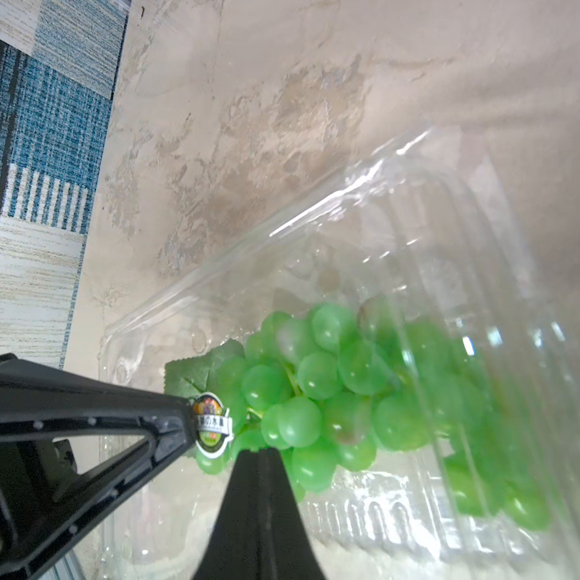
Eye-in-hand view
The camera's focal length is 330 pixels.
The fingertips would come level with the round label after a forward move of 29 mm.
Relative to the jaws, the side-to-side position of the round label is 18 mm to the left.
